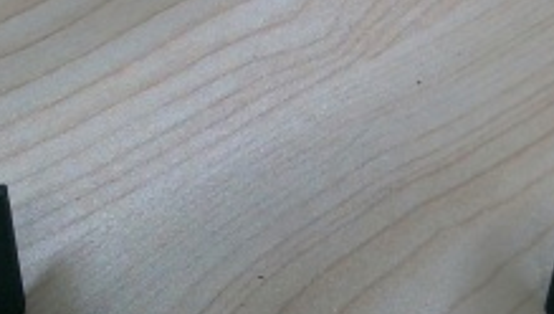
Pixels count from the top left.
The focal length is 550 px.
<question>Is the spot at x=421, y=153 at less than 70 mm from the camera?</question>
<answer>No.</answer>
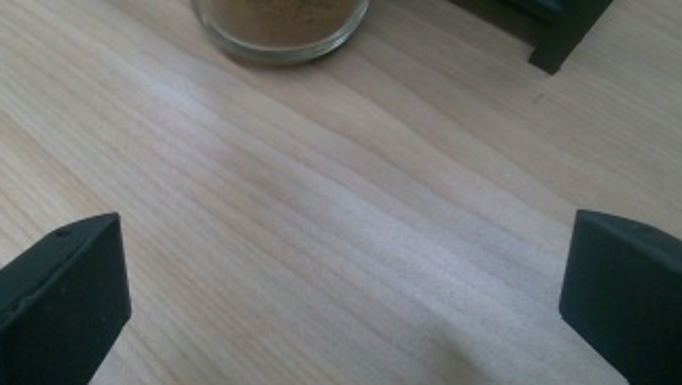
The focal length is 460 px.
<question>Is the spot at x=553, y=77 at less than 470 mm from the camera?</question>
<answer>Yes.</answer>
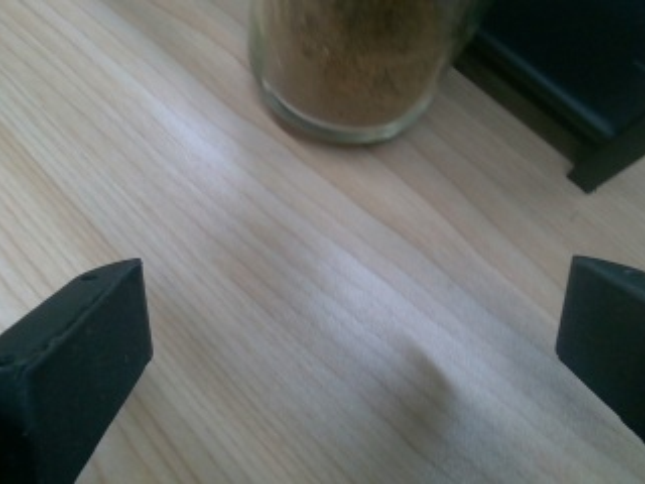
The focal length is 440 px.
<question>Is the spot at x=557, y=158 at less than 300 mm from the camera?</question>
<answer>Yes.</answer>
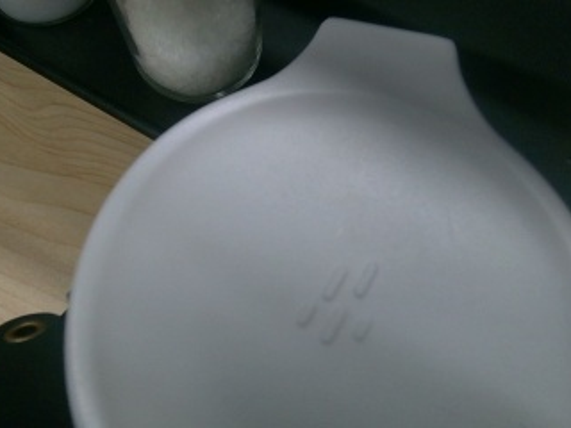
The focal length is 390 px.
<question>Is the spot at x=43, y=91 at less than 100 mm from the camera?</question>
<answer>No.</answer>
